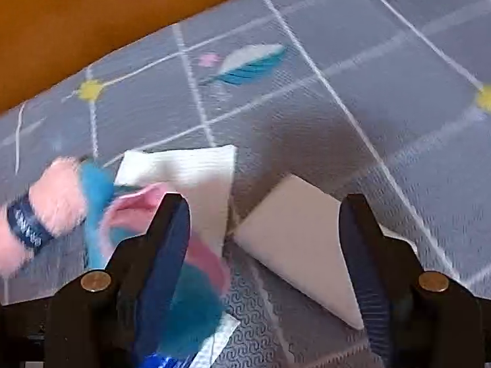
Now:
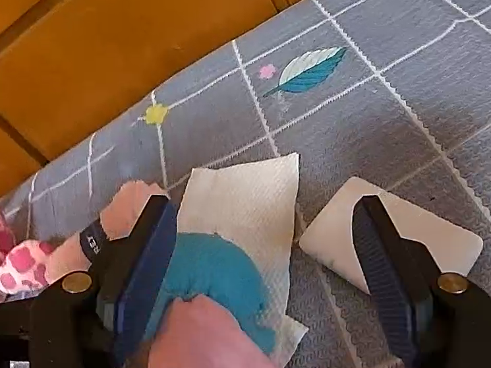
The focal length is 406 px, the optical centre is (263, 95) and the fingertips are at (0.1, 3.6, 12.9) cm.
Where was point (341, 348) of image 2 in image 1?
[273, 343]
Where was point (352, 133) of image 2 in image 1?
[291, 131]
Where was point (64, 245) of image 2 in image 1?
out of view
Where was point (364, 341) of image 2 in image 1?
[297, 337]
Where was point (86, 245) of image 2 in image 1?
[13, 220]
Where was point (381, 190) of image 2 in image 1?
[321, 190]
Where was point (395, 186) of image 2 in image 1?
[331, 188]
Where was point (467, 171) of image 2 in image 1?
[402, 179]
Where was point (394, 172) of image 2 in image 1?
[330, 174]
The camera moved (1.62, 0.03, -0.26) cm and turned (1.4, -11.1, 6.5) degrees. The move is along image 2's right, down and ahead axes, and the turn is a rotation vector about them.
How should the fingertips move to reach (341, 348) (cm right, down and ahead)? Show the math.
Match in image 1: (273, 343)
Lens distortion: too large to triangulate
Estimated depth ≈ 19.1 cm
Right of the camera ≈ 4.3 cm
Down from the camera ≈ 14.1 cm
Offset = (right, down, depth) − fingertips = (4.3, 14.1, 19.1) − (0.1, 3.6, 12.9) = (4.2, 10.5, 6.2) cm
Would closing now pinch that exact spot? no
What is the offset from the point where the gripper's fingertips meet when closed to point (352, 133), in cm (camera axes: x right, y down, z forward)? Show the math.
Match in image 1: (291, 131)
Lens distortion: too large to triangulate
Estimated depth ≈ 30.2 cm
Right of the camera ≈ 6.8 cm
Down from the camera ≈ 2.9 cm
Offset = (right, down, depth) − fingertips = (6.8, 2.9, 30.2) − (0.1, 3.6, 12.9) = (6.7, -0.7, 17.3) cm
Would closing now pinch that exact spot? no
